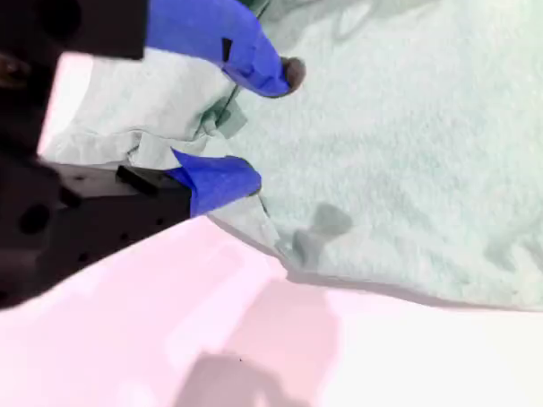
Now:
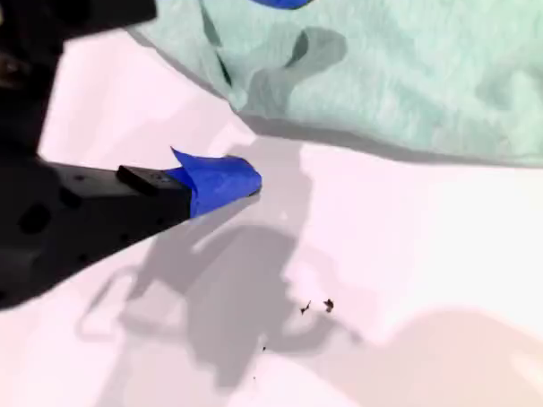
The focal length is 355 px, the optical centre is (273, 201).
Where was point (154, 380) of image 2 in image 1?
out of view
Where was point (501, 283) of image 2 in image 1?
out of view
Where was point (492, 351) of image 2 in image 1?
out of view
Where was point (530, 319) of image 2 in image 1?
out of view
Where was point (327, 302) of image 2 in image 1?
out of view
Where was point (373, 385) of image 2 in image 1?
out of view
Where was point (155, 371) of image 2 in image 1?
out of view
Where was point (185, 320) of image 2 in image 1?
out of view
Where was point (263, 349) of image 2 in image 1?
out of view
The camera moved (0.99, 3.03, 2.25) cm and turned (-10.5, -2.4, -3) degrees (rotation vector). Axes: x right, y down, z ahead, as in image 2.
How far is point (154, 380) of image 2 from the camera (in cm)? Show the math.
Same point in image 1: out of view, so can't triangulate
Depth ~ 10.9 cm
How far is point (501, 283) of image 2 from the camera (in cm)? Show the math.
Same point in image 1: out of view, so can't triangulate
Depth ~ 6.4 cm
